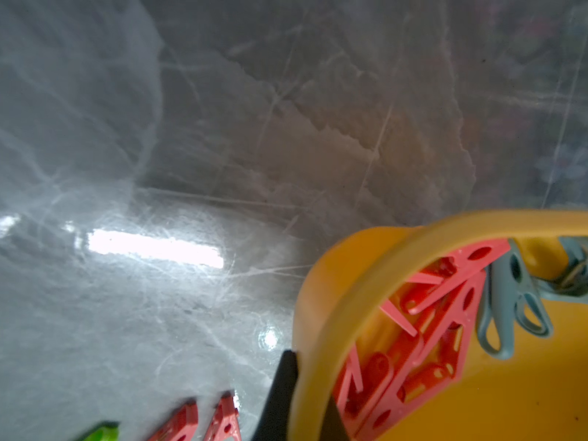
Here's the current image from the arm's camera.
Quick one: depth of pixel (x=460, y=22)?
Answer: 10.8 cm
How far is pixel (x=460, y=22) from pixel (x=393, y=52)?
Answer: 3.7 cm
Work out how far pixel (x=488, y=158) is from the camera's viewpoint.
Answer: 16.2 cm
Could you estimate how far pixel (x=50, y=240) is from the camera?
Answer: 8.7 cm
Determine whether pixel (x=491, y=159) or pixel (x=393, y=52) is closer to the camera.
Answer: pixel (x=393, y=52)
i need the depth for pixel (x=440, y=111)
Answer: 12.6 cm
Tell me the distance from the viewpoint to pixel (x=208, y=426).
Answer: 17.6 cm
